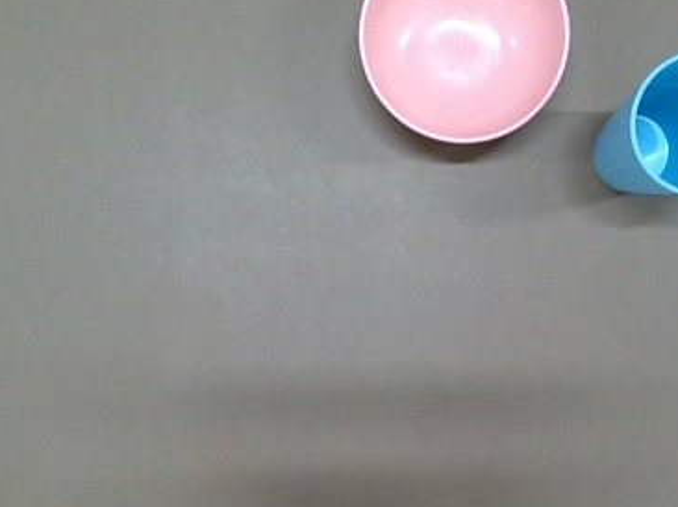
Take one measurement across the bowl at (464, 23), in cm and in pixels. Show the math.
True span ≈ 13.4 cm
Edges: (360, 34), (569, 34)
Span in the image = 569 - 360 = 209 px
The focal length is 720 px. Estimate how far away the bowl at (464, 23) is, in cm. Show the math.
Distance from the camera = focal length * true span / span in the image = 720 * 13.4 / 209 = 46.2 cm
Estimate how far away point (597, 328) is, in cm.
53.1
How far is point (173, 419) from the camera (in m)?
0.54
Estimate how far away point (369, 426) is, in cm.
53.6
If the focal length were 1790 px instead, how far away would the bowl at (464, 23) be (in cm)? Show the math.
Distance from the camera = focal length * true span / span in the image = 1790 * 13.4 / 209 = 114.8 cm
